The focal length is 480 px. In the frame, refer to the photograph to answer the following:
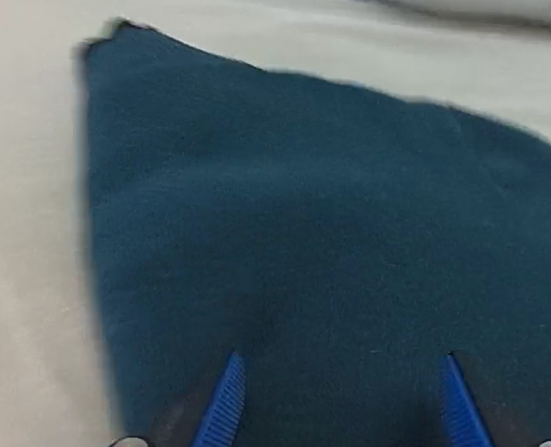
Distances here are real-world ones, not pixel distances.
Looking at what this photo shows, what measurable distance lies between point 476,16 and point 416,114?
0.245 metres

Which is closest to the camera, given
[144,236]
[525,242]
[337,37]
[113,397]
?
[113,397]

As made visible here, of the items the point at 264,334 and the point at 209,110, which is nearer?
the point at 264,334

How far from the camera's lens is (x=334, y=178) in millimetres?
205

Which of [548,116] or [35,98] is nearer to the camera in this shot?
[35,98]

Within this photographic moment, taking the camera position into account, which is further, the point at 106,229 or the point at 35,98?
the point at 35,98

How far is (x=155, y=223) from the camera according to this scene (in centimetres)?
17.7

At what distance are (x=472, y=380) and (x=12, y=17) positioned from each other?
0.325 meters

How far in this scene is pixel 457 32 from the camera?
38.9 centimetres

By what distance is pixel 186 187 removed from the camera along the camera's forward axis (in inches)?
7.46

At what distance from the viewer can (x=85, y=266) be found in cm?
17.1

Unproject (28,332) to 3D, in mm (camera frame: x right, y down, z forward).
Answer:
(-87, 37, 149)

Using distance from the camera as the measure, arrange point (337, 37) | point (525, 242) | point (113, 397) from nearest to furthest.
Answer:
point (113, 397), point (525, 242), point (337, 37)

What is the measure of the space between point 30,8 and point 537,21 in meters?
0.495

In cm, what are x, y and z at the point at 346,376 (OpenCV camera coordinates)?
(2.3, 5.1, 15.4)

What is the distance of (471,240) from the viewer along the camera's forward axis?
0.204 meters

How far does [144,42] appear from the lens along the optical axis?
252mm

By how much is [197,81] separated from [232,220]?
0.293 ft

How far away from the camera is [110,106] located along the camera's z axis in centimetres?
21.6

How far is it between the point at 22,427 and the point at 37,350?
1.08 inches

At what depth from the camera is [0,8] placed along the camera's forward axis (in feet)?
0.883

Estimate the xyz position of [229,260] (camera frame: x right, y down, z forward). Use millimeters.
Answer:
(-16, 13, 170)

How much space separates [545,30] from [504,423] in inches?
21.98
